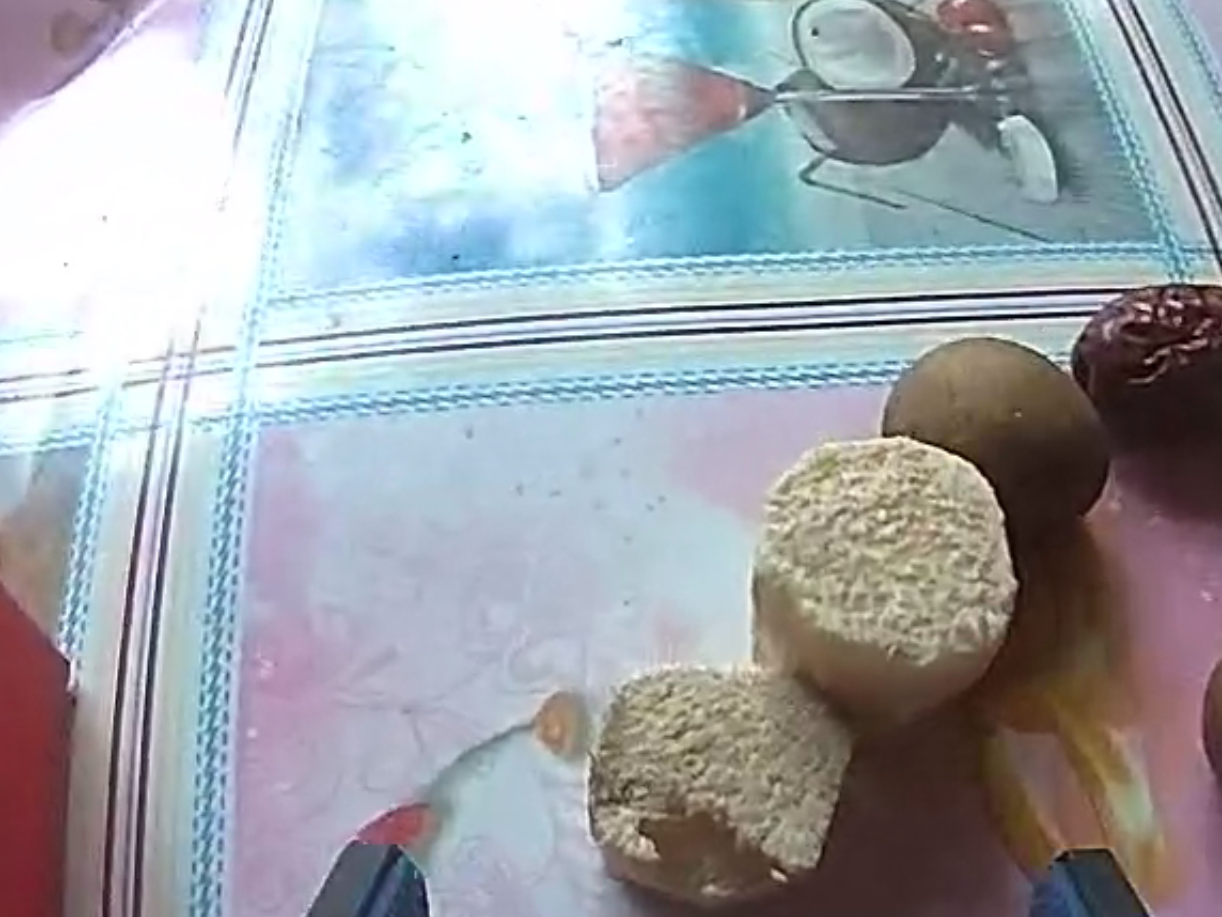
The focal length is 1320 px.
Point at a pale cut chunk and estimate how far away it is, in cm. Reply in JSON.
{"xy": [721, 779], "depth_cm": 12.7}
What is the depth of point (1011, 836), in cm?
14.0
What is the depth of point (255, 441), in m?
0.162
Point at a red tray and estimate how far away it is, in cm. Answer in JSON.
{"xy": [5, 667], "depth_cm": 12.2}
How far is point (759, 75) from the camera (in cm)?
19.5
